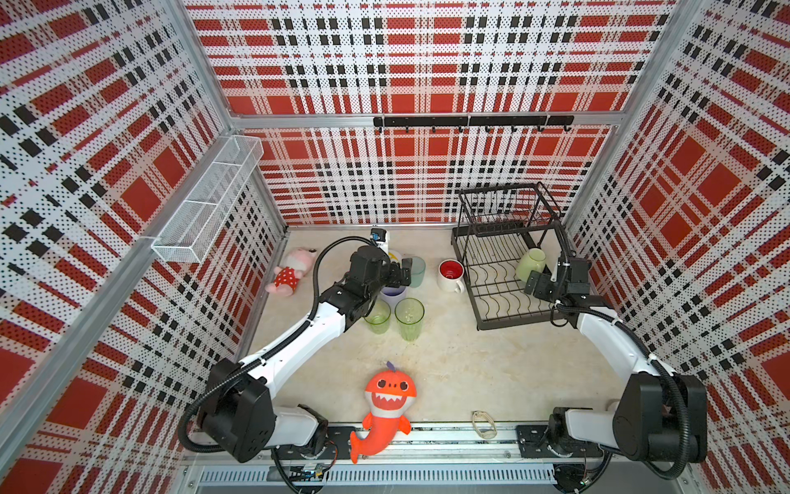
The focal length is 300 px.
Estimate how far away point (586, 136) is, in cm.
98.2
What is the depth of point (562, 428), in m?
0.66
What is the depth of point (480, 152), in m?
1.04
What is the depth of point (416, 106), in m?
0.90
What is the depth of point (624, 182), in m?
0.94
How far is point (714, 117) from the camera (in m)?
0.66
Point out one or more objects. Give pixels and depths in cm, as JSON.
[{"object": "rubber band loop", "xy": [487, 435], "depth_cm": 74.4}, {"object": "white mug red inside", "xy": [451, 272], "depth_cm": 106.6}, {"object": "pink pig plush red dress", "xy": [287, 276], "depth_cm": 100.3}, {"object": "orange shark plush", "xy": [389, 394], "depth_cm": 75.5}]
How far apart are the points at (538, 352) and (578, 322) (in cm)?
34.0
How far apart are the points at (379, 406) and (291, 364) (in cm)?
35.4
